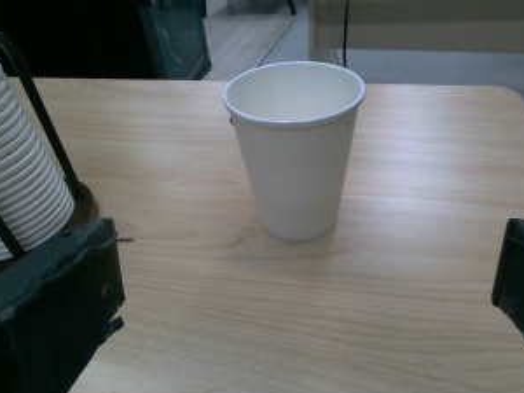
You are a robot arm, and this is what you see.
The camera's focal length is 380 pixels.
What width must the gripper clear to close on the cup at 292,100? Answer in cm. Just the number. 6.1
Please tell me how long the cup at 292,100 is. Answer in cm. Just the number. 10.4
